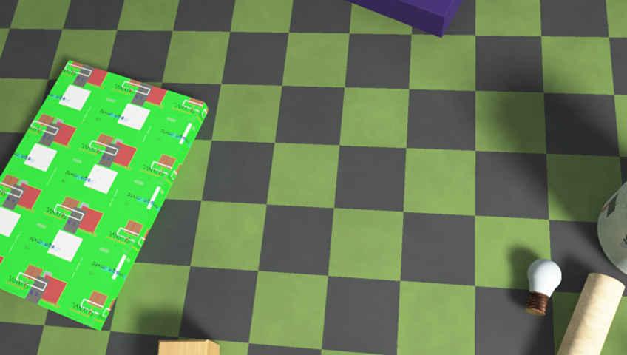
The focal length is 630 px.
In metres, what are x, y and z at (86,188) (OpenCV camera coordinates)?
(-0.190, 0.010, 0.524)

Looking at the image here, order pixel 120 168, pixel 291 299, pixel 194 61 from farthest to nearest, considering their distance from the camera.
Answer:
pixel 194 61 → pixel 120 168 → pixel 291 299

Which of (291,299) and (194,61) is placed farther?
(194,61)

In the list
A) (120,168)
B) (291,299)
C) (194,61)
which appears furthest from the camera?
(194,61)

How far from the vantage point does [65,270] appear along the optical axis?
0.499 meters

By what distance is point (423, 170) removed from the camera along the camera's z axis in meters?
0.511

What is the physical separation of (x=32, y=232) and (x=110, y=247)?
0.071 metres

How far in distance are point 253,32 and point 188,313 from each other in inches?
10.25

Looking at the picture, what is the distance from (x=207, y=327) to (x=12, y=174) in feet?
0.718

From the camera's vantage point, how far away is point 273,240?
503mm

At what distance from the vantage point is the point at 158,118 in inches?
21.29

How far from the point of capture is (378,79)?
54.7 centimetres

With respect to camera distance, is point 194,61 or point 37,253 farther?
point 194,61

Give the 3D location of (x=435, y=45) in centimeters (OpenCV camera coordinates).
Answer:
(10.8, -11.7, 55.3)

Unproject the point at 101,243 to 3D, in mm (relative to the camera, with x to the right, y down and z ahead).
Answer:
(-171, 53, 504)

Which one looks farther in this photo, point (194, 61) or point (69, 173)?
point (194, 61)

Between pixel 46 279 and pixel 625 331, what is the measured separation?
440mm

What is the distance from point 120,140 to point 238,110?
0.104 metres

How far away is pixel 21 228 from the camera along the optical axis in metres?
0.517

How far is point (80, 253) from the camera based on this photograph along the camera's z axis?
19.79 inches

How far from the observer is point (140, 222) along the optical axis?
50.7 centimetres

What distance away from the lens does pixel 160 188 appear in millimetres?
517

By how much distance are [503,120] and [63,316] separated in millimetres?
391
